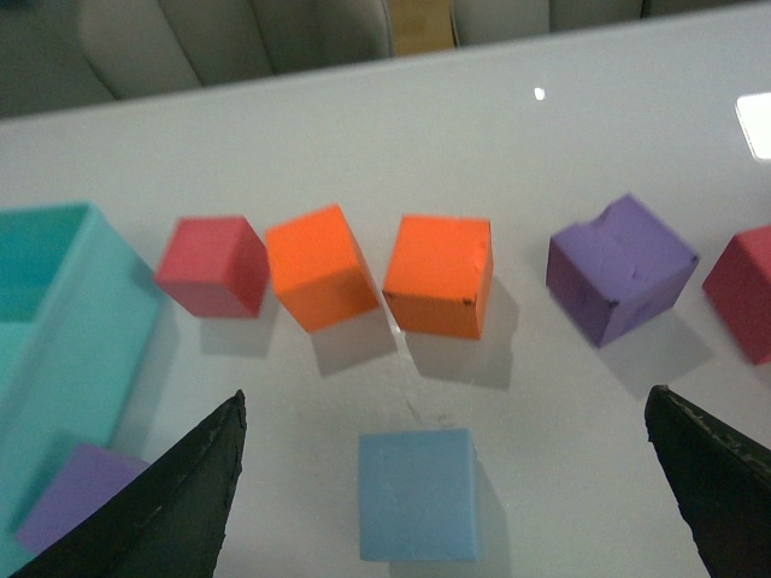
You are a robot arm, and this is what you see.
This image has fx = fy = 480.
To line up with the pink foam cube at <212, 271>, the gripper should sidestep left.
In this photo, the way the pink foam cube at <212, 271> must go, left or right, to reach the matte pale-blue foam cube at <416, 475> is right.
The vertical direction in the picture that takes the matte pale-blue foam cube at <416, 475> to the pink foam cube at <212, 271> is up.
